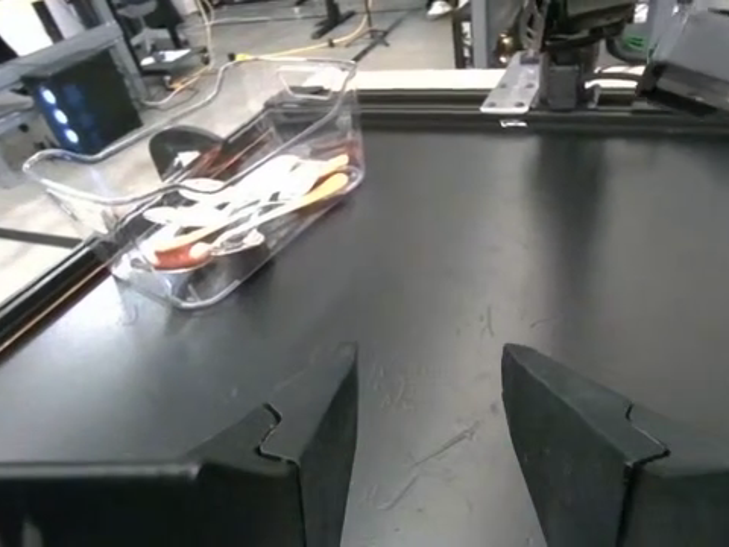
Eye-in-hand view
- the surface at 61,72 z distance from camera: 284.0 centimeters
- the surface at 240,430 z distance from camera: 6.7 centimeters
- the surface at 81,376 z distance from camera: 35.1 centimeters
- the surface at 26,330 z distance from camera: 40.5 centimeters
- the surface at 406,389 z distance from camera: 28.9 centimeters
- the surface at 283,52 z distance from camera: 386.6 centimeters
